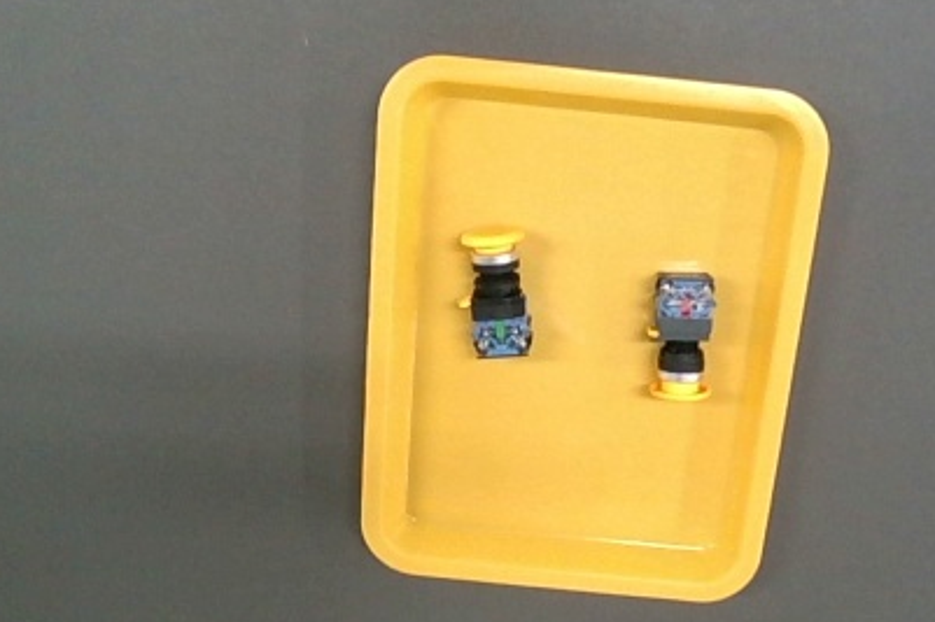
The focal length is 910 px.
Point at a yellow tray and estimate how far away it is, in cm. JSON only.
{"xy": [595, 101], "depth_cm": 53.5}
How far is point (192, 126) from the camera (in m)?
0.562
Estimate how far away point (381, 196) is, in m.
0.541
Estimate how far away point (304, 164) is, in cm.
56.6
